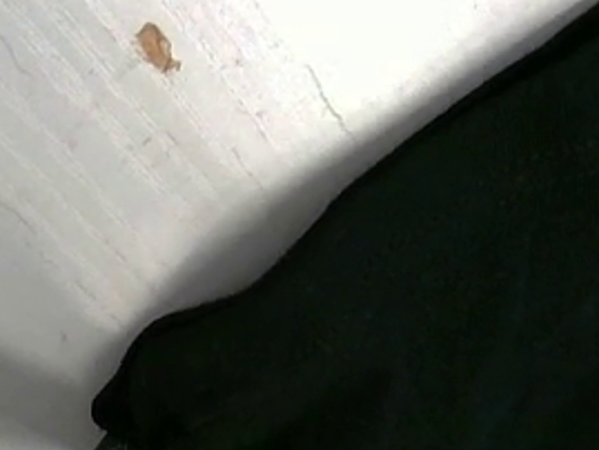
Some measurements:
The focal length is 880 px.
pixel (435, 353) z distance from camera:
15 centimeters
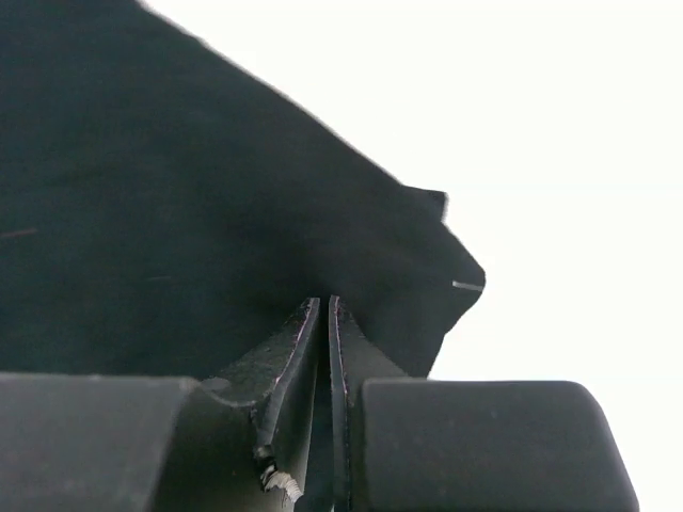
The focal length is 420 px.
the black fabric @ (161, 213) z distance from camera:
15 centimeters
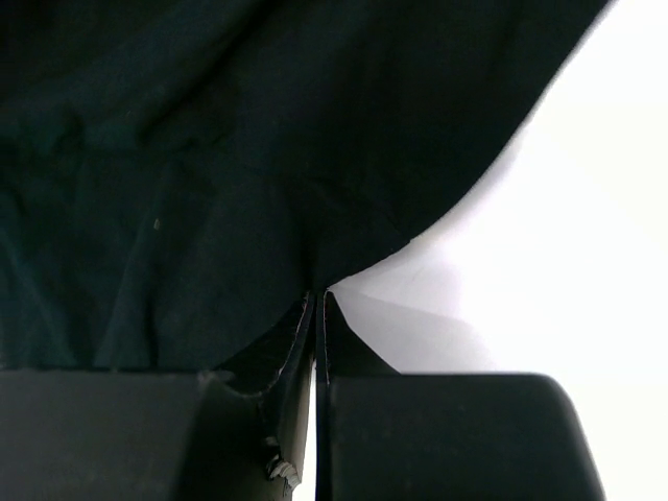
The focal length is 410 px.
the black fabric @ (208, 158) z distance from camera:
15 centimeters
